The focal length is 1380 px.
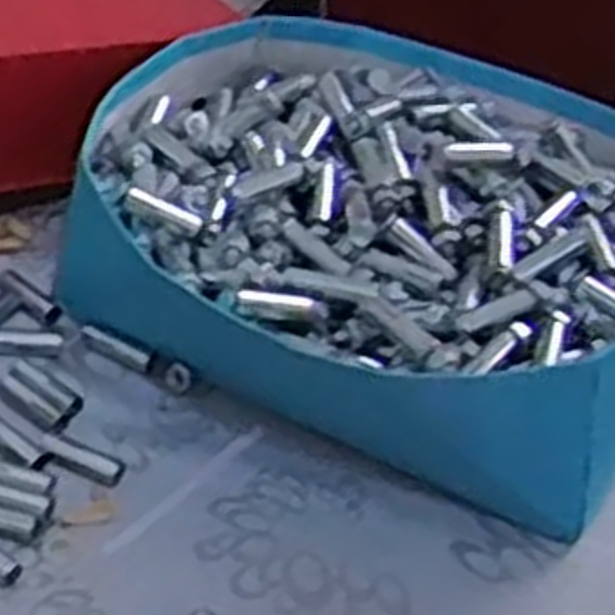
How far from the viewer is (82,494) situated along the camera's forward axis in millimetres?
594

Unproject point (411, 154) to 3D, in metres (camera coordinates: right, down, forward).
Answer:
(0.052, -0.076, 0.689)

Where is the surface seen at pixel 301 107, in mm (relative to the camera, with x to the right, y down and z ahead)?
(-3, -106, 733)

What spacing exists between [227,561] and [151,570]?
0.033 meters

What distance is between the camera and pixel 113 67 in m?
0.732

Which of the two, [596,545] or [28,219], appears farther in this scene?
[28,219]

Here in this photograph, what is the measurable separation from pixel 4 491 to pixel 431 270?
213 mm

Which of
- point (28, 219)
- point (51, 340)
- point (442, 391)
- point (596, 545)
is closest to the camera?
point (442, 391)

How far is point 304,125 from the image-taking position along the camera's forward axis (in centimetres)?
72.0

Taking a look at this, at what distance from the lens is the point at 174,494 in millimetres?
598

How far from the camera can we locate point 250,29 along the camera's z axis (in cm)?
76.4

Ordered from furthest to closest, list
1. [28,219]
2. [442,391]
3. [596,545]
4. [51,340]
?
[28,219] > [51,340] > [596,545] > [442,391]

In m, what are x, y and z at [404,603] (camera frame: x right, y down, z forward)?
(0.040, 0.122, 0.572)

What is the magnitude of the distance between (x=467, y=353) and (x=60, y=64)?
0.272 metres

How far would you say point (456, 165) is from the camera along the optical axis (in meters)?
0.675

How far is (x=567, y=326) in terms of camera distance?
1.986 ft

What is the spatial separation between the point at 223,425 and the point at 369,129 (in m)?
0.168

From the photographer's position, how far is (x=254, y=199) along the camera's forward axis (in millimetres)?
644

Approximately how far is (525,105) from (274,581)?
0.315 metres

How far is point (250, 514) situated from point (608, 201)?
0.243m

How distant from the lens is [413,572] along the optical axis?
585 mm

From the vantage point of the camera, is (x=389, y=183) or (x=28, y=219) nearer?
(x=389, y=183)

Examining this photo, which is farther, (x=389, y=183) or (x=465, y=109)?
(x=465, y=109)
